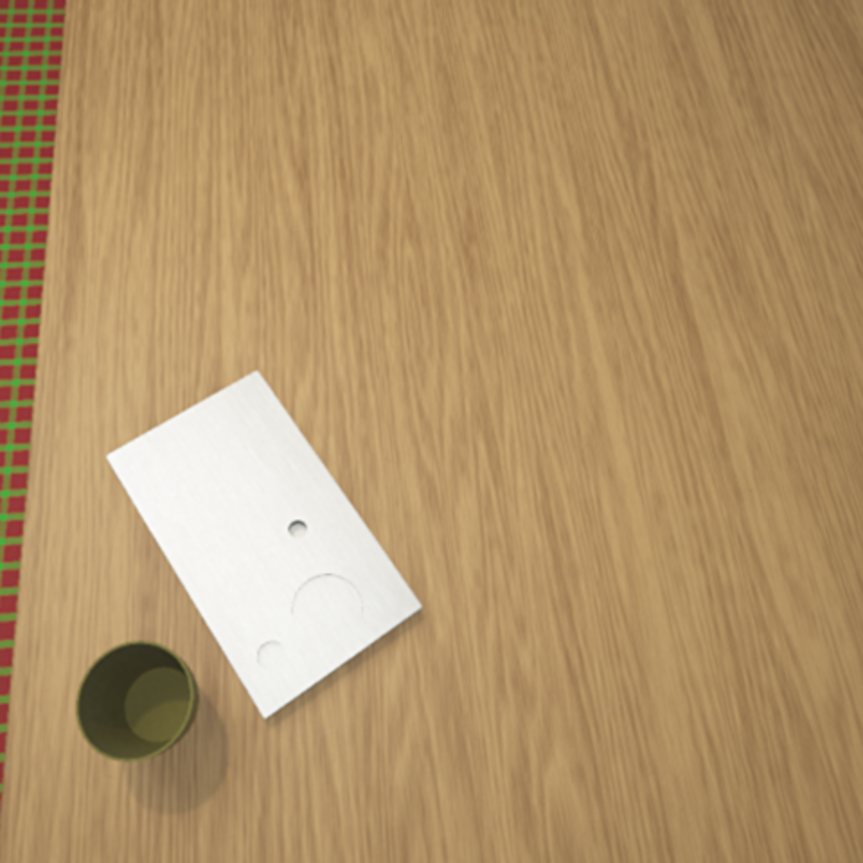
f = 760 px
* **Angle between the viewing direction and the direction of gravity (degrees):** 23
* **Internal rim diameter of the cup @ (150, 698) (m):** 0.059
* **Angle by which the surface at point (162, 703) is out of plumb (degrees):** 90
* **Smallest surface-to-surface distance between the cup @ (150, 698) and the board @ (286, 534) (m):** 0.023
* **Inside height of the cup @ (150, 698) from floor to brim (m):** 0.071
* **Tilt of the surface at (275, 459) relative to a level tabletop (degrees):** 0
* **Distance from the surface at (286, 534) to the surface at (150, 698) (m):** 0.132
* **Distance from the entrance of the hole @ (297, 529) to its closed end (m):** 0.012
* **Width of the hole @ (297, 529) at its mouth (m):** 0.013
